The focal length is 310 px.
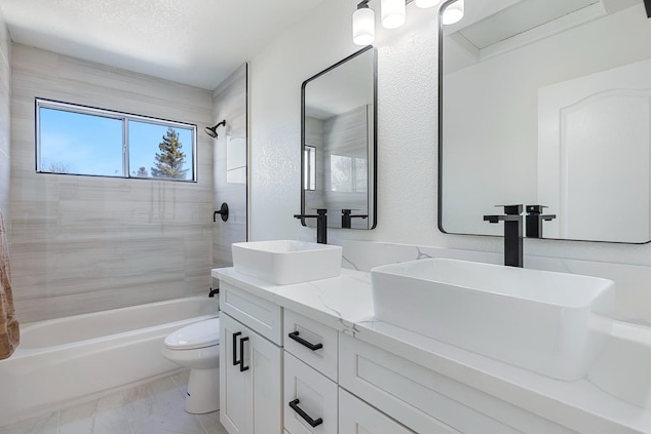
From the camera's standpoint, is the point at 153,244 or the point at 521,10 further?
the point at 153,244

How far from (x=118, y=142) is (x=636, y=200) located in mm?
3387

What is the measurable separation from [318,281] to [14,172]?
253 cm

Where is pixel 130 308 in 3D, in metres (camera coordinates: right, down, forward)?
(-1.68, 0.79, 2.72)

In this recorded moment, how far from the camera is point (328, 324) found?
92 centimetres

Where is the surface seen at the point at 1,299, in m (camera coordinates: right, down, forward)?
(-1.31, 0.33, 1.28)

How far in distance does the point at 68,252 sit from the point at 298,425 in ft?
8.14

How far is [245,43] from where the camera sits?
2293mm

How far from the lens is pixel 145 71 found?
2750 millimetres

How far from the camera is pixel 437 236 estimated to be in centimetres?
126

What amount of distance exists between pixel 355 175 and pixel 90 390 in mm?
2191

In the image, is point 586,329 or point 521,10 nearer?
point 586,329

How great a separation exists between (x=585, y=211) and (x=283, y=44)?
2002 mm

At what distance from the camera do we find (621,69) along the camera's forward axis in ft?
2.81

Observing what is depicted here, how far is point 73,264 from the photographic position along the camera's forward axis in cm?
254

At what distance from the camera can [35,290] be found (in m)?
2.39

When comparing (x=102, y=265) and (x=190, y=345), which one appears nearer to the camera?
(x=190, y=345)

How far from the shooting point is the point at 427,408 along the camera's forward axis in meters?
0.68

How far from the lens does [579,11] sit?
0.92m

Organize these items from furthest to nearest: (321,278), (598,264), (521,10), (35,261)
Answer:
1. (35,261)
2. (321,278)
3. (521,10)
4. (598,264)

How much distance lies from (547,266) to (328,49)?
153 cm

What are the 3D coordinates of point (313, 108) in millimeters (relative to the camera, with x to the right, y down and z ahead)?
(-71, -650, 1878)

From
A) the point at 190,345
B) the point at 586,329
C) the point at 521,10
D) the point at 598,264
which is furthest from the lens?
the point at 190,345
